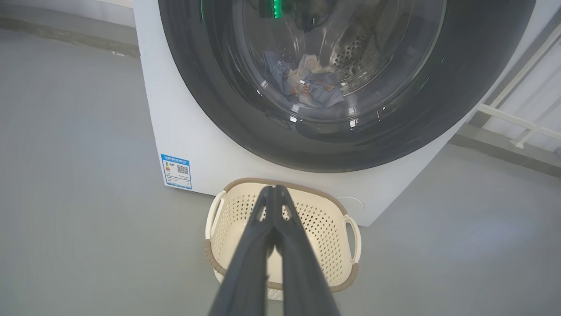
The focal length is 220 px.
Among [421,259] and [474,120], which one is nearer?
[421,259]

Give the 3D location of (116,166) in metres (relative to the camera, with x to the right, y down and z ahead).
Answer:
(-0.443, 0.036, 0.556)

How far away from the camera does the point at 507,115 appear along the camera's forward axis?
3.902ft

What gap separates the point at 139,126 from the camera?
2.143 feet

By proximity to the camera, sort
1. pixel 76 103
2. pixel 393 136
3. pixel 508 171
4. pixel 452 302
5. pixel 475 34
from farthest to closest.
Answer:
pixel 508 171, pixel 76 103, pixel 452 302, pixel 393 136, pixel 475 34

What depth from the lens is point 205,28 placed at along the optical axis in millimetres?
289

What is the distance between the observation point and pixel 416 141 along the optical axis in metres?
0.353

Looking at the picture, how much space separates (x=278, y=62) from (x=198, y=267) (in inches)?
17.27

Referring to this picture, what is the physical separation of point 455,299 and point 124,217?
79.8cm

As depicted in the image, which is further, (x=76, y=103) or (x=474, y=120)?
(x=474, y=120)

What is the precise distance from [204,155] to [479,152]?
1461 millimetres

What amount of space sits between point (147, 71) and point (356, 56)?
35.6 centimetres

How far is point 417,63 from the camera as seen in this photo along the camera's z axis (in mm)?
311

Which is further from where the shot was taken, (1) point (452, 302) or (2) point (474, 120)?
(2) point (474, 120)

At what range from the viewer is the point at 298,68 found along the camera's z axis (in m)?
0.423

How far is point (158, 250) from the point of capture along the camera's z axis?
43.3 cm

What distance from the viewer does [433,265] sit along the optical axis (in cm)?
54.9

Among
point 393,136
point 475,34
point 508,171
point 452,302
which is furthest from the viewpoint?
point 508,171

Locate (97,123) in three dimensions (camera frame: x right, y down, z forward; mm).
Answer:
(-560, -91, 624)

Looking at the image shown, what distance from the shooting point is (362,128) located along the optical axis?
1.198 feet

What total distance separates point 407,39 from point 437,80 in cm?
7.5

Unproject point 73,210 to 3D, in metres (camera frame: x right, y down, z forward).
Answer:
(-0.461, 0.128, 0.446)

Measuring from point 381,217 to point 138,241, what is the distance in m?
0.635
